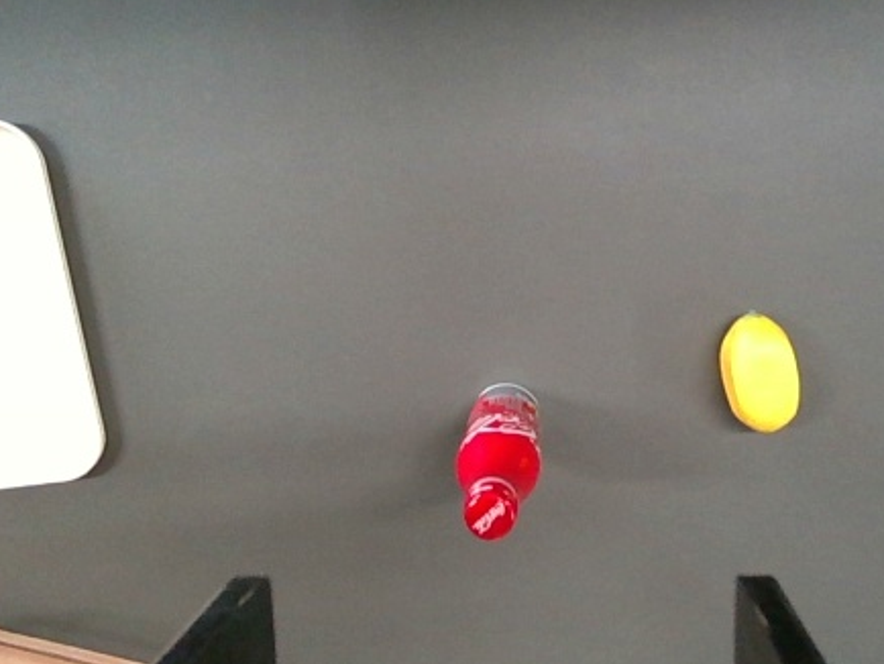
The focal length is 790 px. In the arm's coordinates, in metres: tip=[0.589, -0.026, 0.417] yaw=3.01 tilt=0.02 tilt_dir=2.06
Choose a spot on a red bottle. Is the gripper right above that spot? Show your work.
Red bottle: pixel (498, 463)
Going straight down, the gripper lands at: (528, 309)
Offset right in the image ≈ -0.017 m
Offset up in the image ≈ -0.071 m
Image right, in the arm's axes = (cos(yaw), sin(yaw)) = (cos(3.01), sin(3.01)) = (-0.991, 0.131)
Image up, in the arm's axes = (-sin(yaw), cos(yaw)) = (-0.131, -0.991)
Move = offset right × image right + offset up × image up = -0.017 × (-0.991, 0.131) + (-0.071) × (-0.131, -0.991) = (0.026, 0.068) m
Goal = tip + move = (0.589, -0.026) + (0.026, 0.068) = (0.615, 0.042) m
Distance to move = √(0.026² + 0.068²) = 0.073 m
Lined up (within 0.02 m)? 0.073 ≥ 0.02, so no
